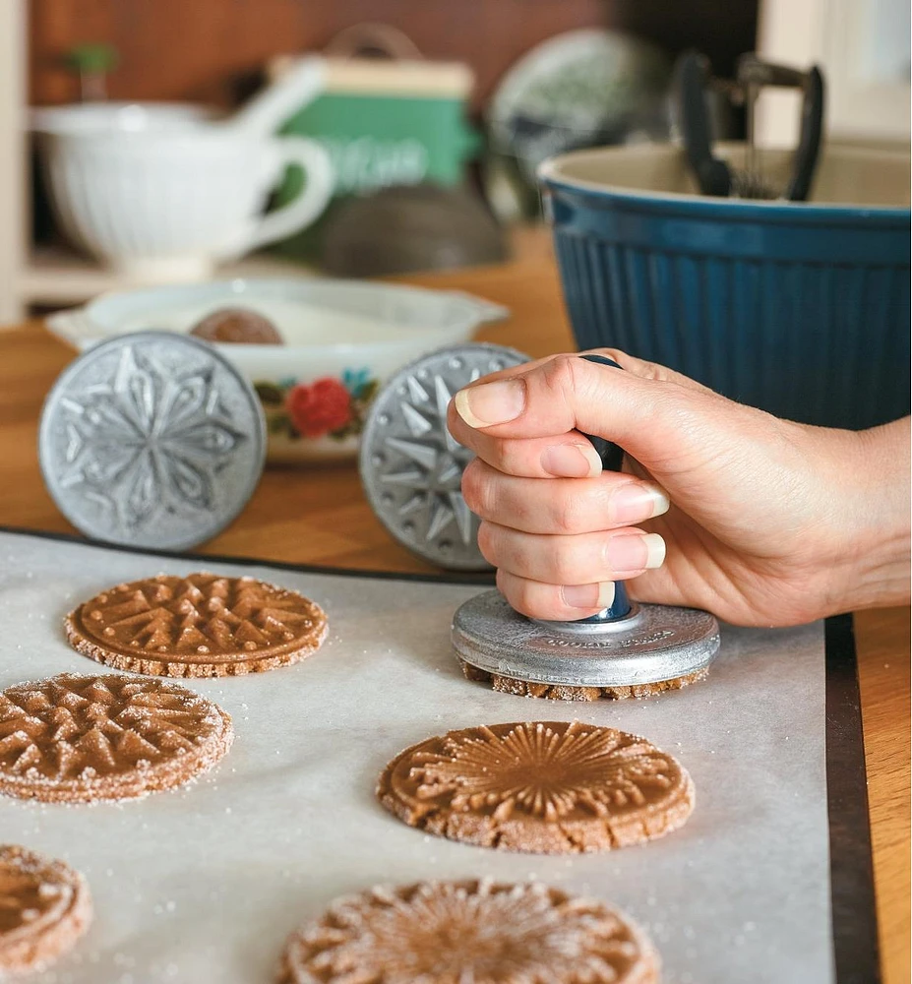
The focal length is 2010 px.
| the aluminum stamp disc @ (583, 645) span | 3.0 inches |
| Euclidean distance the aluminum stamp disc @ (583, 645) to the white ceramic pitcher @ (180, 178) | 36.7 inches |
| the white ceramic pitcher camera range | 57.0 inches |
